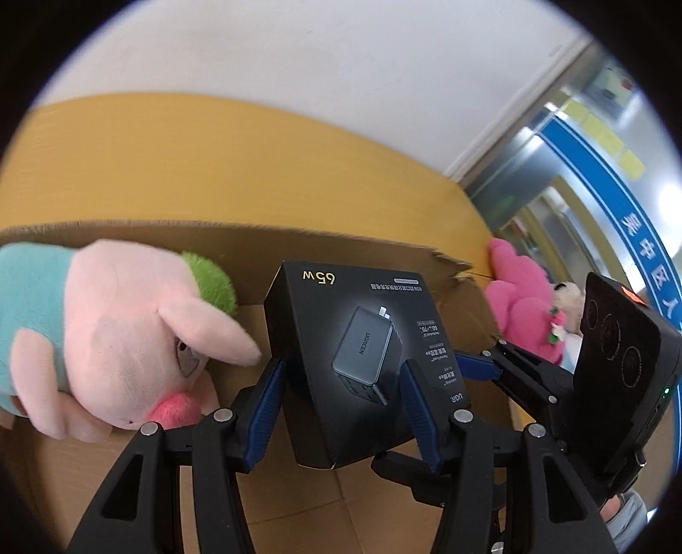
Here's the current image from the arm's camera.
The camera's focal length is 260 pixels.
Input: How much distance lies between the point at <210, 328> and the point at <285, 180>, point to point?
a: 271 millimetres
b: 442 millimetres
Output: a
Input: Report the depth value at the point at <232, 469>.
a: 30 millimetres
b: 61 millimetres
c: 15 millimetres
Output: b
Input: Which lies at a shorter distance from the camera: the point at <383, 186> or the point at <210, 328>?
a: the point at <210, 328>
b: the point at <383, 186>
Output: a
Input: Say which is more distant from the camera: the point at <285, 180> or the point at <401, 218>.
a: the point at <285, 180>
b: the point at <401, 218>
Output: b
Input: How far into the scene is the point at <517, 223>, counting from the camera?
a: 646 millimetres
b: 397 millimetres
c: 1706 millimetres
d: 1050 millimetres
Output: a
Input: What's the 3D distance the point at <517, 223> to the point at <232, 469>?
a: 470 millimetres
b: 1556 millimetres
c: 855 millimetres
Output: c
